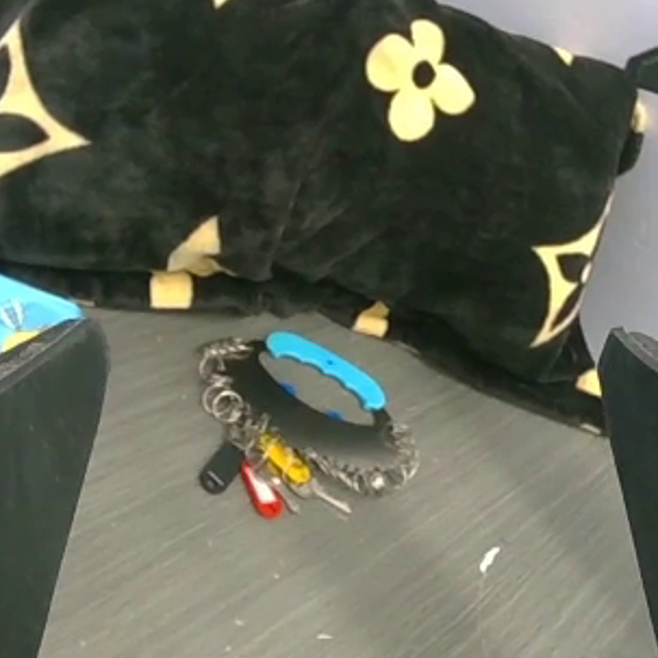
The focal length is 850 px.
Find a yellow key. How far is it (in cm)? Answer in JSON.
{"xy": [283, 457], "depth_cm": 65.3}
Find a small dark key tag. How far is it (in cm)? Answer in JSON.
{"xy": [224, 465], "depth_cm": 62.4}
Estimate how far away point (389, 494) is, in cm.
68.2
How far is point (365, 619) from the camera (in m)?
0.59
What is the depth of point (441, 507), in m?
0.70
